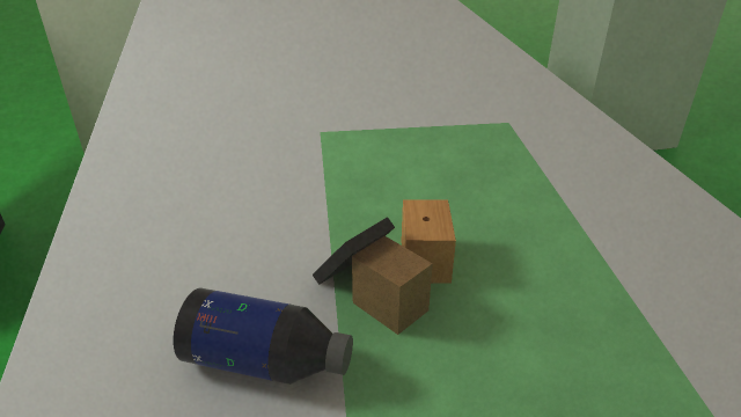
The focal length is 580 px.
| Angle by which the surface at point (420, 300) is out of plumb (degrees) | 0° |
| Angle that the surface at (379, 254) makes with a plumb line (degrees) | 90° |
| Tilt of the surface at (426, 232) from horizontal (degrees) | 0° |
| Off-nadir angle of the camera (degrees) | 56° |
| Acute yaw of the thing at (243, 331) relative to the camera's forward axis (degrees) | 76° |
